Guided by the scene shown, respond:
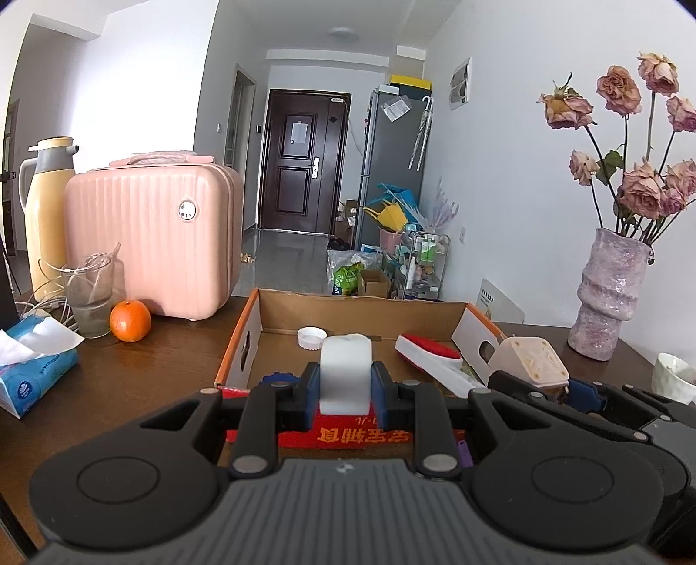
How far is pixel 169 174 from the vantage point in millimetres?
372

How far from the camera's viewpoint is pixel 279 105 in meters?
4.056

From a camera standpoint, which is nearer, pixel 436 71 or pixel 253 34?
pixel 436 71

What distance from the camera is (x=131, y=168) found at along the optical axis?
372 millimetres

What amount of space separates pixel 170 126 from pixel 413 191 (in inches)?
88.41

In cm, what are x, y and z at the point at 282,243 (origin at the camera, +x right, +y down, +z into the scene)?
(-81.8, -60.1, 413.0)

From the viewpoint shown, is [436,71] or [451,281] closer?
[451,281]

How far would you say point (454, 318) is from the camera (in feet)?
1.625

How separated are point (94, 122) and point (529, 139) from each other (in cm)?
341.9

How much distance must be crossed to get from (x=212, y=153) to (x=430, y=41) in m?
2.523

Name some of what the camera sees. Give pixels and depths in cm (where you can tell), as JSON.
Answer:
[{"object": "glass", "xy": [89, 296]}, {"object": "open cardboard box", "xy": [361, 311], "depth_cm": 47.4}, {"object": "pink case", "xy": [157, 235], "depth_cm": 40.0}, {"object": "brown table", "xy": [144, 370], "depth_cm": 33.9}, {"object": "purple vase", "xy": [609, 296], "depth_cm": 43.8}, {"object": "yellow thermos", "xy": [46, 204]}]

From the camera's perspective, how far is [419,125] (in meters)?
2.651

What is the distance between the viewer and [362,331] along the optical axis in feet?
1.595

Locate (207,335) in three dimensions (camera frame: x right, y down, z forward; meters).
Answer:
(-0.202, 0.066, 0.440)

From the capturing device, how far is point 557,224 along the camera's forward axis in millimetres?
936

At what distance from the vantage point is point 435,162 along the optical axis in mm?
2473

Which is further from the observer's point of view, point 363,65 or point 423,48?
point 363,65

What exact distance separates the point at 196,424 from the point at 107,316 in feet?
1.448
